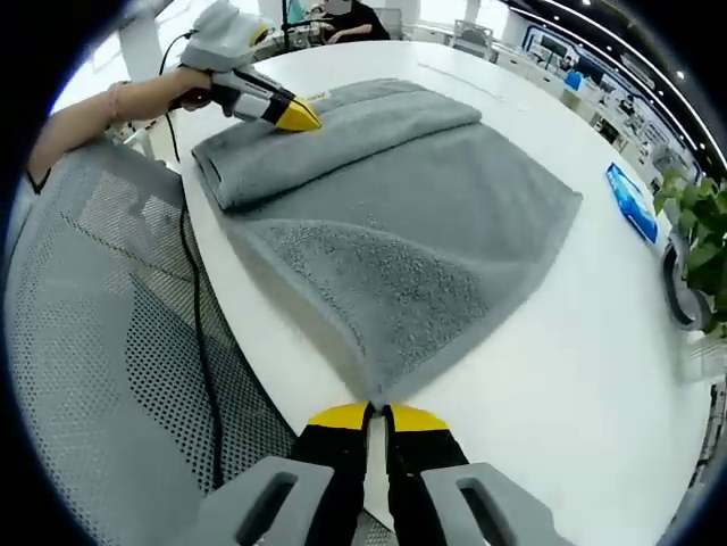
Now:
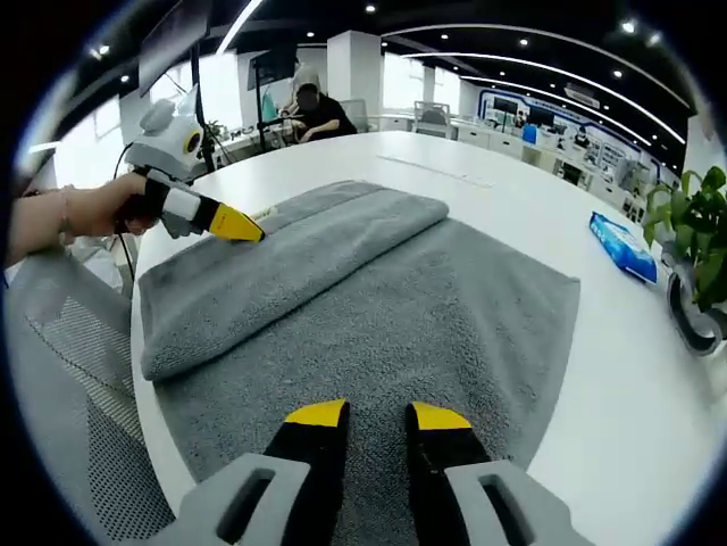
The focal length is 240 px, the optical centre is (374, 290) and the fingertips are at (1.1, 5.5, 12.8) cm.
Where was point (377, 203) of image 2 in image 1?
[422, 99]
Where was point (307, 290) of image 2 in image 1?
[369, 148]
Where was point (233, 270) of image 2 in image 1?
[292, 135]
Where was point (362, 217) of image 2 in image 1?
[410, 107]
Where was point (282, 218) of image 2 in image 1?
[337, 100]
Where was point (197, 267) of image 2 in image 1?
[254, 136]
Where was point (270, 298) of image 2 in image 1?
[337, 151]
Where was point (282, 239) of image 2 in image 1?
[339, 114]
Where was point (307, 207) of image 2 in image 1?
[360, 94]
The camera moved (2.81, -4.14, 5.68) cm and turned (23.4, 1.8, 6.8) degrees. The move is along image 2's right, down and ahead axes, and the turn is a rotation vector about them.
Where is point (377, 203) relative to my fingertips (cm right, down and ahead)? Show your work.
Same point in image 1: (422, 99)
Lens distortion: too large to triangulate
Estimated depth ~ 28.8 cm
Right of the camera ~ 0.4 cm
Down from the camera ~ -10.9 cm
From the fingertips = (right, down, depth) - fingertips = (0.4, -10.9, 28.8) - (1.1, 5.5, 12.8) = (-0.7, -16.4, 16.0) cm
Between the fingers? no
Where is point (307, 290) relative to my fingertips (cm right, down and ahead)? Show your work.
Same point in image 1: (369, 148)
Lens distortion: noticeable, but triangulation still works here
Corrected for the turn = (369, 148) rotated by (-23.4, -1.8, -6.8) degrees = (353, 261)
Shift in x = 353 - 307 = 46 px
Pixels from centre = 353 - 374 = -21 px
Depth = (focal length * move right - pixels from centre * move ahead) / shift = (240 * 2.81 - (-21) * 5.68) / 46 = (674.4 - (-119.28)) / 46 = 793.68 / 46 = 17.3 cm
Right of the camera = (x - centre x) * depth / focal length = (307 - 374) * 17.3 / 240 = -4.8 cm
Down from the camera = (y - centre y) * depth / focal length = (290 - 290) * 17.3 / 240 = 0.0 cm
From the fingertips = (right, down, depth) - fingertips = (-4.8, 0.0, 17.3) - (1.1, 5.5, 12.8) = (-5.9, -5.5, 4.5) cm
Between the fingers? no
